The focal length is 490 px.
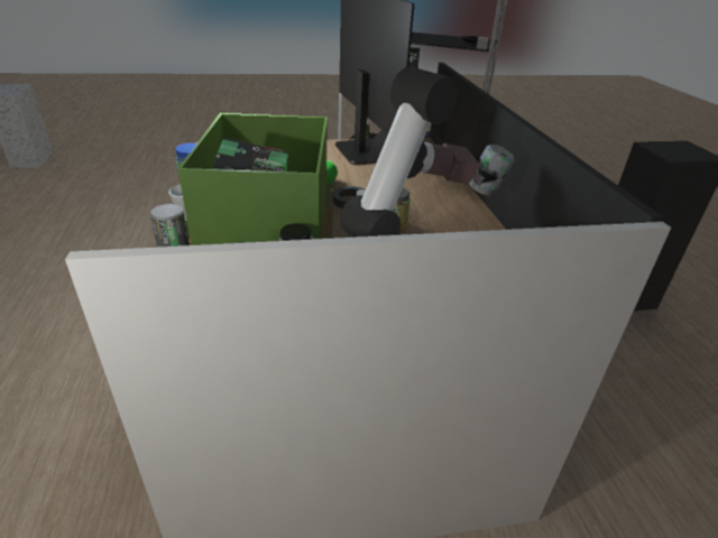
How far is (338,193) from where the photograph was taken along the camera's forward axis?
4.703 ft

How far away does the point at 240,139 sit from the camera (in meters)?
1.42

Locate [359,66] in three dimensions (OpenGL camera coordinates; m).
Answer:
(0.002, 0.692, -1.681)

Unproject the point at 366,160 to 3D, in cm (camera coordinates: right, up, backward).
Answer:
(2.5, 37.2, -168.8)

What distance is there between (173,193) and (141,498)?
819 millimetres

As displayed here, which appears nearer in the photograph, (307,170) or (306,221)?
(306,221)

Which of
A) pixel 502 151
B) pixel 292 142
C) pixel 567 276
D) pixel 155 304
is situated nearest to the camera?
pixel 155 304

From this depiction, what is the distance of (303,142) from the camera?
1423 millimetres

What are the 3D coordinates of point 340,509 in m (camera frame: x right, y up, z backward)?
(-0.042, -0.546, -1.116)

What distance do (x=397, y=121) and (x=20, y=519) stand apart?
1.35 meters

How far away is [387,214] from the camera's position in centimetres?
92.9

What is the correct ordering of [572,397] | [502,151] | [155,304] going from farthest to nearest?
[502,151] → [572,397] → [155,304]

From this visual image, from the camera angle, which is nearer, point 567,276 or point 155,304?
point 155,304

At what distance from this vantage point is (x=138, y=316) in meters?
0.73

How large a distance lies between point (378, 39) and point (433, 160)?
639 millimetres

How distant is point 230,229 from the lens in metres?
1.13

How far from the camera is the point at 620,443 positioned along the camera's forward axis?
152.2 cm

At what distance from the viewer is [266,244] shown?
2.335ft

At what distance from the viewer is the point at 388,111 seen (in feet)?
4.93

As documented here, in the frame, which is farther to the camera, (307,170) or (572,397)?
(307,170)

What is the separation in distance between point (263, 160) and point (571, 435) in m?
0.95

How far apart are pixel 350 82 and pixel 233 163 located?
0.82 meters

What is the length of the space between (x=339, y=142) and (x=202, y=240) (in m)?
0.84
